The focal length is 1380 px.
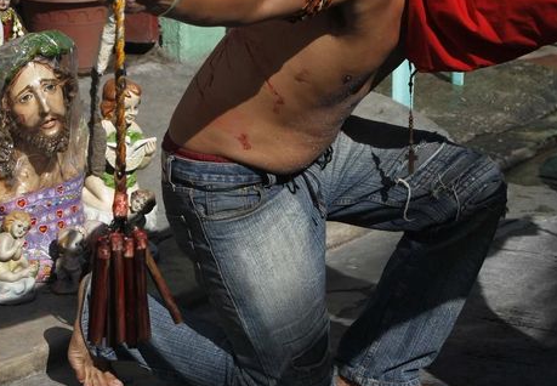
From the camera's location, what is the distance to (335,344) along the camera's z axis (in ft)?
14.9

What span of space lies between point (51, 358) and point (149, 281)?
2.01ft

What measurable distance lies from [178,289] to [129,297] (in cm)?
165

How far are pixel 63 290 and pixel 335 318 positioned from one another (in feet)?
3.08

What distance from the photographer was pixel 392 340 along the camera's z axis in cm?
398

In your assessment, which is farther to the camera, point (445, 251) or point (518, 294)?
point (518, 294)

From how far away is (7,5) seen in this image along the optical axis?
5606 millimetres

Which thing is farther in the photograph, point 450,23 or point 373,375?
point 373,375

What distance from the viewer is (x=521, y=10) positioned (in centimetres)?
332

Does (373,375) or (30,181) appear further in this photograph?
(30,181)

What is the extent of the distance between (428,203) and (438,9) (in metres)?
0.70

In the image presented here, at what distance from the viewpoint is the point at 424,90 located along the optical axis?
7204 mm

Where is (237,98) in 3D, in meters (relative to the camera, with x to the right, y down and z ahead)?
(-0.11, -0.24, 3.54)

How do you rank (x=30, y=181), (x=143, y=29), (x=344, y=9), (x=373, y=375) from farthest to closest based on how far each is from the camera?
(x=143, y=29), (x=30, y=181), (x=373, y=375), (x=344, y=9)

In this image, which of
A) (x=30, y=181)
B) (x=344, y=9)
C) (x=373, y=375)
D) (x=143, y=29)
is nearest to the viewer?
(x=344, y=9)

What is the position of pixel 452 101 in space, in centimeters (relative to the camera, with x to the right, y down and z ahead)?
(89, -47, 704)

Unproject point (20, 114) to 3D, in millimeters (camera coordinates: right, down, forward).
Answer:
(-869, -263, 4597)

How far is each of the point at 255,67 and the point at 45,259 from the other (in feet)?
5.15

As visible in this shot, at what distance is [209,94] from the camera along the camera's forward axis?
3577 mm

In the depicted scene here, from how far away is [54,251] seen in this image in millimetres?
4784

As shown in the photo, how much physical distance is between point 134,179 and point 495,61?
202 cm

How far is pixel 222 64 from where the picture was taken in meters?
3.56

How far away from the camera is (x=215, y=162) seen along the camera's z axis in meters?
3.58
